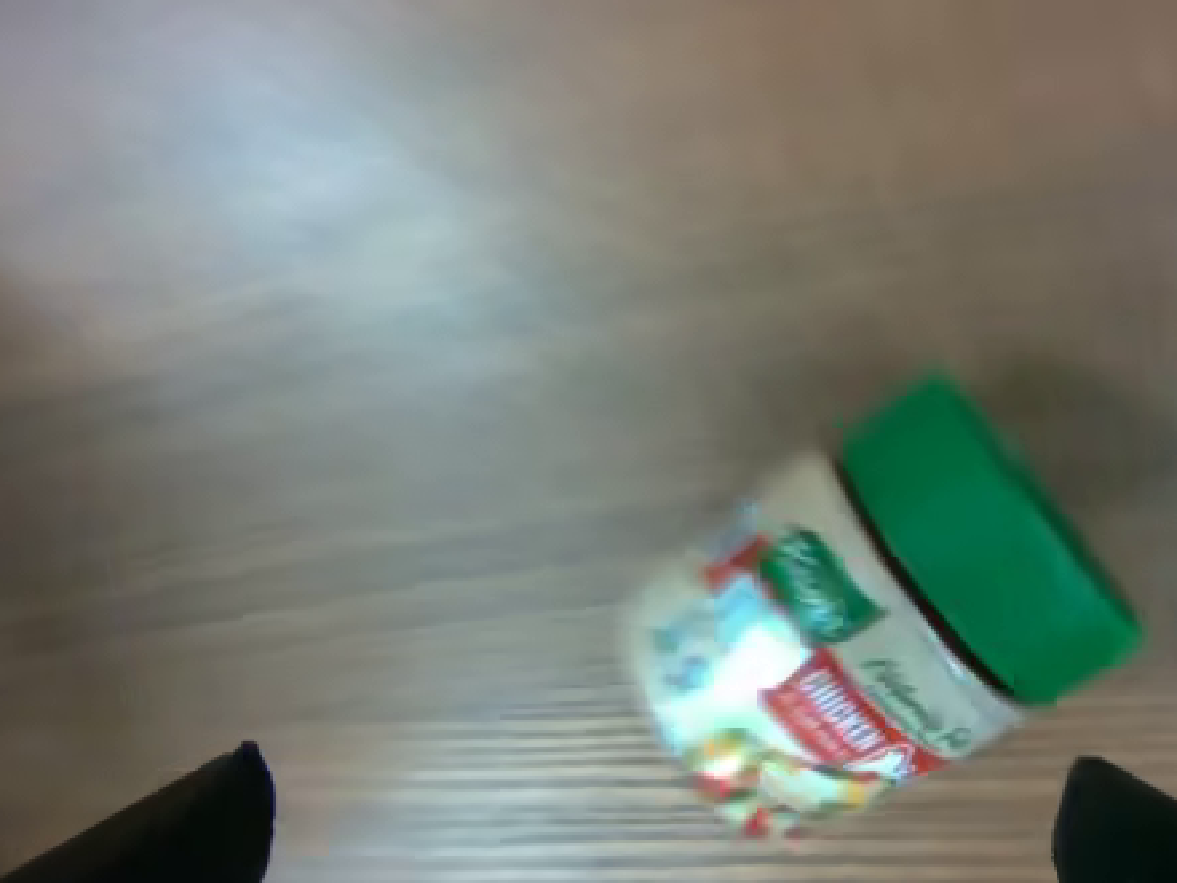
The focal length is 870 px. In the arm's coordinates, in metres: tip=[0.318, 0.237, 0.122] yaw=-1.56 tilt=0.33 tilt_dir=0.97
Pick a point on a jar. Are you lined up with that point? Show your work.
Jar: at (894, 611)
Spot straight below the gripper: (755, 603)
Gap right in the image ~ 0.023 m
Gap up in the image ~ 0.002 m
Image right, in the arm's axes = (cos(yaw), sin(yaw)) = (cos(-1.56), sin(-1.56)) = (0.011, -1.000)
Image up, in the arm's axes = (-sin(yaw), cos(yaw)) = (1.000, 0.011)
Move = gap right * image right + gap up * image up = 0.023 * (0.011, -1.000) + 0.002 * (1.000, 0.011) = (0.002, -0.023) m
New position = tip + move = (0.318, 0.237) + (0.002, -0.023) = (0.320, 0.214) m
Length of the move = sqrt(0.002**2 + (-0.023)**2) = 0.023 m
Lined up (within 0.02 m)? 0.023 >= 0.02, so no
